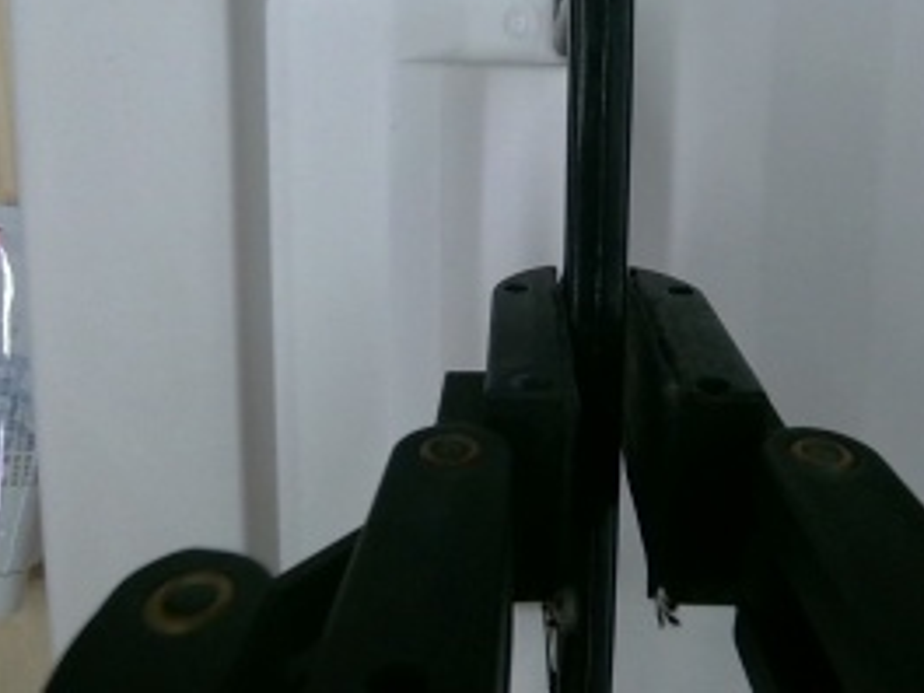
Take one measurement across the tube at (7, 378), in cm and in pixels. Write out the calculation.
Real size ≈ 14.0 cm
Edge pixels: (7, 208), (7, 614)
Size in pixels = 614 − 208 = 406 px
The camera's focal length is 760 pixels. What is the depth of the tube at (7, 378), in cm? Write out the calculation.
Distance from the camera = focal length × real size ÷ size in pixels = 760 × 14.0 ÷ 406 = 26.2 cm
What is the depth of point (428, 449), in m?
0.07
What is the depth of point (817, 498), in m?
0.07
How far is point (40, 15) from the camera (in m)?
0.12
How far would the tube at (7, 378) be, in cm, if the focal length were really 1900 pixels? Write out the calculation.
Distance from the camera = focal length × real size ÷ size in pixels = 1900 × 14.0 ÷ 406 = 65.5 cm
